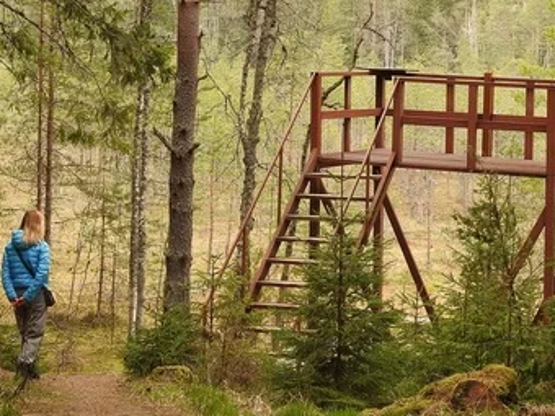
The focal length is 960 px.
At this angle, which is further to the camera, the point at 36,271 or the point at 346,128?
the point at 346,128

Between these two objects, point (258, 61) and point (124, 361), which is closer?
point (124, 361)

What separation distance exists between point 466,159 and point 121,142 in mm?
5135

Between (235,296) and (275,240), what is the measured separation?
4.56 feet

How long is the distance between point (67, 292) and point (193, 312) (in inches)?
1204

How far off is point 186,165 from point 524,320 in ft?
17.1

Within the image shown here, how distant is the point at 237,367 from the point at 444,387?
300 centimetres

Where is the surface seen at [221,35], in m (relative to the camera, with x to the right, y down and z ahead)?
(-3.34, -10.27, 56.53)

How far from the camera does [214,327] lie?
39.4ft

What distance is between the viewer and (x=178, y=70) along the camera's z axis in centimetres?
1284

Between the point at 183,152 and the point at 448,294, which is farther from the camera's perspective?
the point at 183,152

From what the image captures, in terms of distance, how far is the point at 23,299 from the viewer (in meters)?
9.26

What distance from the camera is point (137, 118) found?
79.8 feet

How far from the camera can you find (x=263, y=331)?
1088 centimetres

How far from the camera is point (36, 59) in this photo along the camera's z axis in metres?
14.2

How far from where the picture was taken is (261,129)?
176ft

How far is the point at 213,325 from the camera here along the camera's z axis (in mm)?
11633

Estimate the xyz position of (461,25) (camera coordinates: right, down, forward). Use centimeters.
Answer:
(1355, -1350, 7024)

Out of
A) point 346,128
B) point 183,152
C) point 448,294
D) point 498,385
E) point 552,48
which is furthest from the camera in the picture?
point 552,48

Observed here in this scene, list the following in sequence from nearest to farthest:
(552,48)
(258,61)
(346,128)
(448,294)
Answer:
(448,294)
(346,128)
(258,61)
(552,48)

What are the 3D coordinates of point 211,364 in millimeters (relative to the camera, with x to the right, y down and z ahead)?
(-734, 1737, 10663)

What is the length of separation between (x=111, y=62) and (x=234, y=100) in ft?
119

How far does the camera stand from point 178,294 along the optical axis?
42.3 feet
